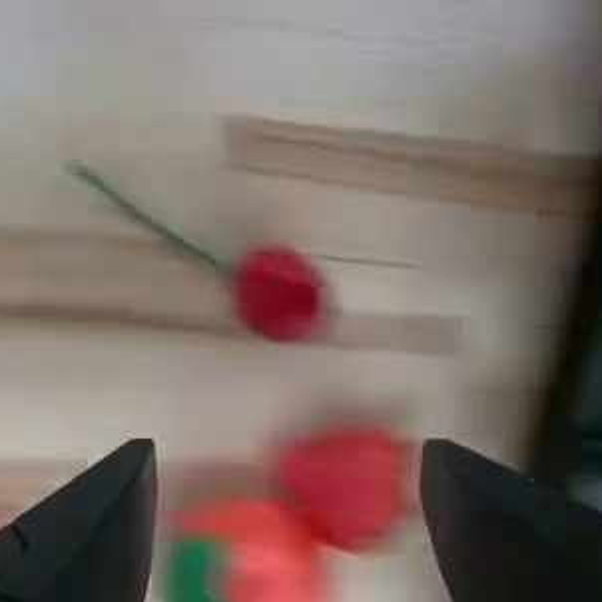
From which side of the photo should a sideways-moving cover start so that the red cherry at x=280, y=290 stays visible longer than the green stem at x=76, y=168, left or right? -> left
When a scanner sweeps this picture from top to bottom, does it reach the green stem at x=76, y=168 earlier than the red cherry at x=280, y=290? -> yes
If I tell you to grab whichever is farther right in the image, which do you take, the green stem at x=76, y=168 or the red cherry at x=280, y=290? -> the red cherry
